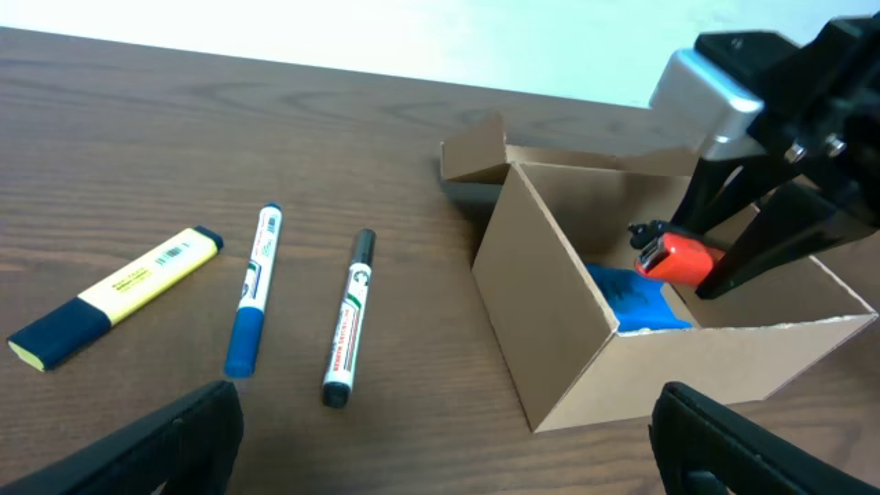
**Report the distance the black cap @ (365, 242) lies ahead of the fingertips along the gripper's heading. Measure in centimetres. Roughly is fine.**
22 cm

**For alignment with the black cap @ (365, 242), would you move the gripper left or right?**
Left

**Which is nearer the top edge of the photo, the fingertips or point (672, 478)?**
The fingertips

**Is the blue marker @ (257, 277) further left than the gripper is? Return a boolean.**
True

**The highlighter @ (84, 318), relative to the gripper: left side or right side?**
Left

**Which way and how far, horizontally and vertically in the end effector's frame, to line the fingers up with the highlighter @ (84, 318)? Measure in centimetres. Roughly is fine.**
19 cm to the left, 6 cm down

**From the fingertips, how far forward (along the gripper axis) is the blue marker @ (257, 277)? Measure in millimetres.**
170 mm

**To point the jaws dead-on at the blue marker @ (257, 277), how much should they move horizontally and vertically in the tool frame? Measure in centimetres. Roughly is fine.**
12 cm to the left, 7 cm down

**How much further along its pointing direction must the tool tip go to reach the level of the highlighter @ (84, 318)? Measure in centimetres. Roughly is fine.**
12 cm

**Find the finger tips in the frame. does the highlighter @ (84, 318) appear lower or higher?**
Higher

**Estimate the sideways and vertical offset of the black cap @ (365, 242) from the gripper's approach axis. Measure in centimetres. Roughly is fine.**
6 cm to the left, 7 cm down

